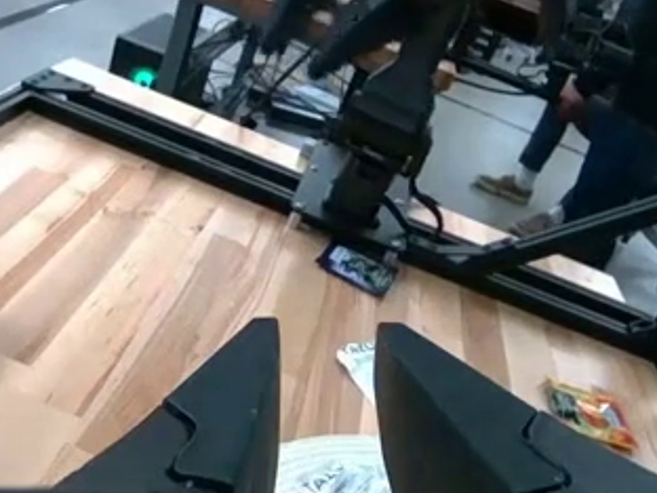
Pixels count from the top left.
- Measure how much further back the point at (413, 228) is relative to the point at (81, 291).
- 0.244 m
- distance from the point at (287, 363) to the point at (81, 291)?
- 0.165 m
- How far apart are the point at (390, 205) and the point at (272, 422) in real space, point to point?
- 0.644 m
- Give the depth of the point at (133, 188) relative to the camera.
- 0.654 m
